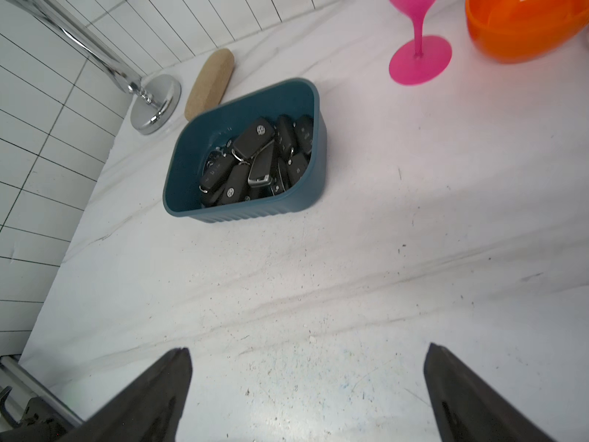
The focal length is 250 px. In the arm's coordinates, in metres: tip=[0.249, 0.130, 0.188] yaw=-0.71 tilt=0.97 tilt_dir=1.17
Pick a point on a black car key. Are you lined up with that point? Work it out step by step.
Black car key: at (257, 135)
Where the gripper would land if lowered straight down: (382, 353)
Offset right in the picture ≈ -0.142 m
Offset up in the picture ≈ 0.266 m
Picture right, in the arm's axes = (cos(yaw), sin(yaw)) = (cos(-0.71), sin(-0.71)) = (0.758, -0.652)
Picture up, in the arm's axes = (-sin(yaw), cos(yaw)) = (0.652, 0.758)
Move = offset right × picture right + offset up × picture up = -0.142 × (0.758, -0.652) + 0.266 × (0.652, 0.758) = (0.066, 0.294) m
Goal = tip + move = (0.249, 0.130) + (0.066, 0.294) = (0.315, 0.424) m
Length of the move = √(0.066² + 0.294²) = 0.301 m
Lined up (within 0.02 m)? 0.301 ≥ 0.02, so no
